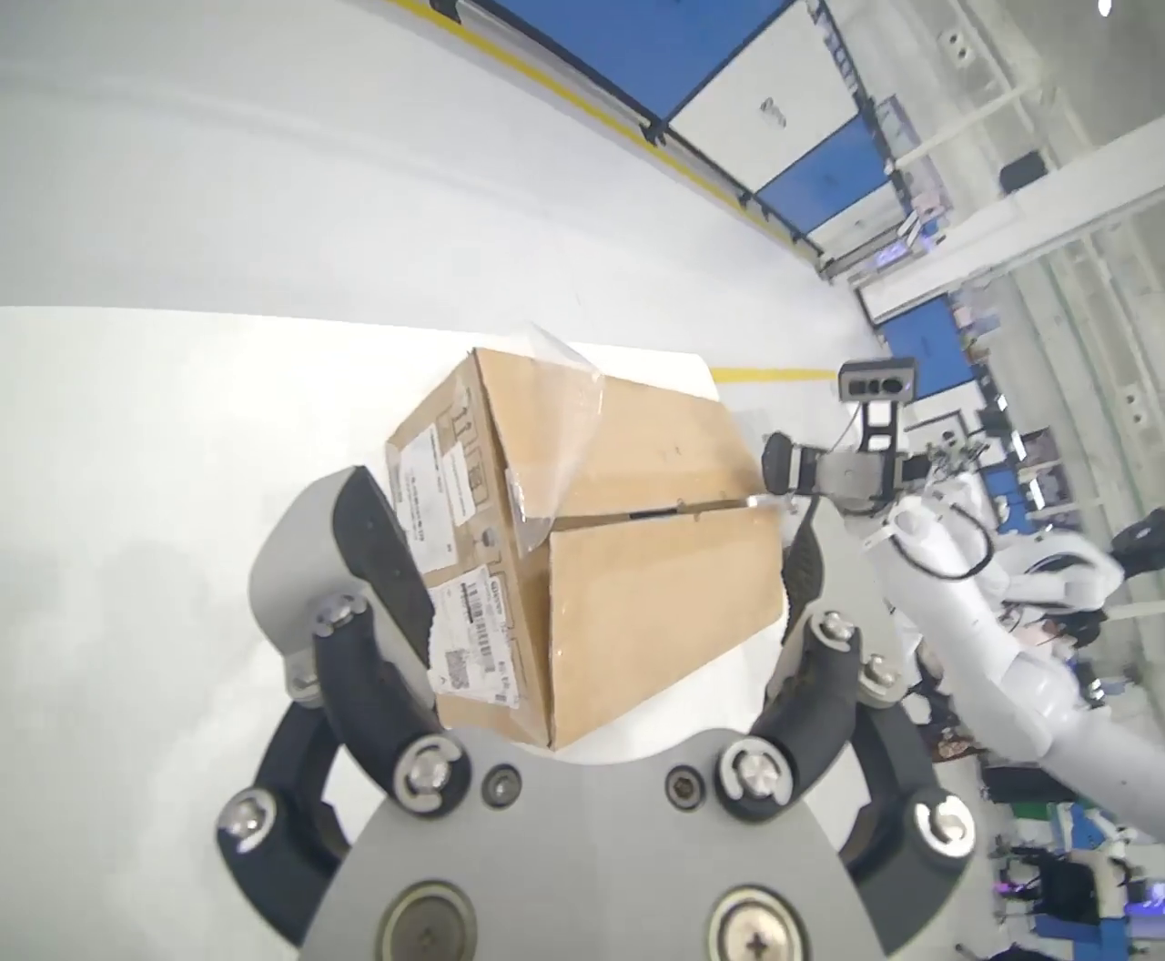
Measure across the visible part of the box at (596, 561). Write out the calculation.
True size ≈ 23.1 cm
Endpoints: (553, 362), (629, 709)
Size in the image = √((629 − 553)² + (709 − 362)²) = 355 px
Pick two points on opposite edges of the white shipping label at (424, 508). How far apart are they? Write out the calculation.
True size ≈ 10.2 cm
Endpoints: (412, 440), (435, 570)
Size in the image = √((435 − 412)² + (570 − 440)²) = 132 px
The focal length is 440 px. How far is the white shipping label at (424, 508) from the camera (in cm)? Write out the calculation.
Distance = focal length × true size ÷ size in the image = 440 × 10.2 ÷ 132 = 34.0 cm
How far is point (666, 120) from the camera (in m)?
2.723
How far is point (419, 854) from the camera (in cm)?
5.1
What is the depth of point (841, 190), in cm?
419.9
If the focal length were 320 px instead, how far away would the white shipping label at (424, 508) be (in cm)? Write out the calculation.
Distance = focal length × true size ÷ size in the image = 320 × 10.2 ÷ 132 = 24.7 cm
